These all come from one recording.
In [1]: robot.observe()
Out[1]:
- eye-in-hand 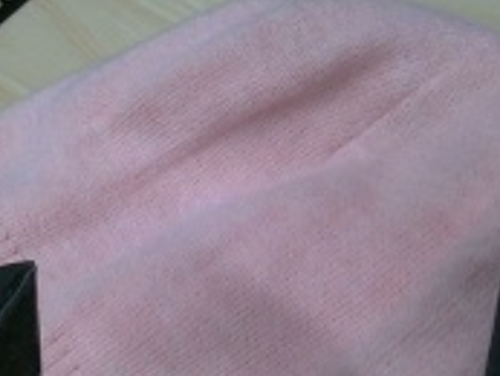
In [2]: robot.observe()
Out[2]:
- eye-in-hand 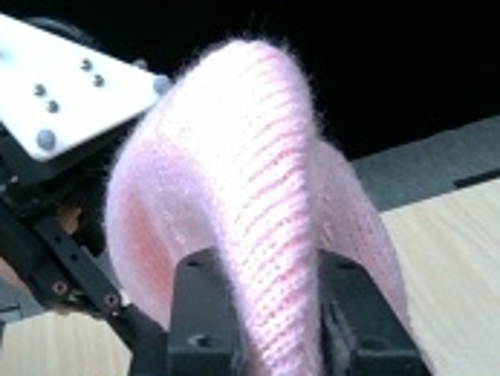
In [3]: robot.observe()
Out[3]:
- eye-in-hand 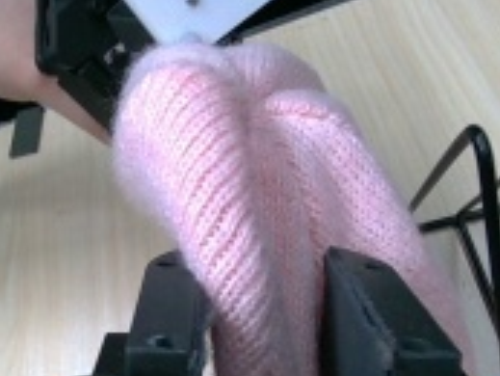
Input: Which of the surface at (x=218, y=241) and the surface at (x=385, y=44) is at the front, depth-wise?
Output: The surface at (x=218, y=241)
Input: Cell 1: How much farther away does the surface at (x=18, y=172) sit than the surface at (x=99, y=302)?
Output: 0.031 metres
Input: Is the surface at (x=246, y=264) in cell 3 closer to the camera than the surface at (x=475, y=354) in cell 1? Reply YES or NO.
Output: YES
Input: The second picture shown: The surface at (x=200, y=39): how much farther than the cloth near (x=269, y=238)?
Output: 0.965 metres
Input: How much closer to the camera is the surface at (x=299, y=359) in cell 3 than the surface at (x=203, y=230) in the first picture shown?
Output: 0.087 metres
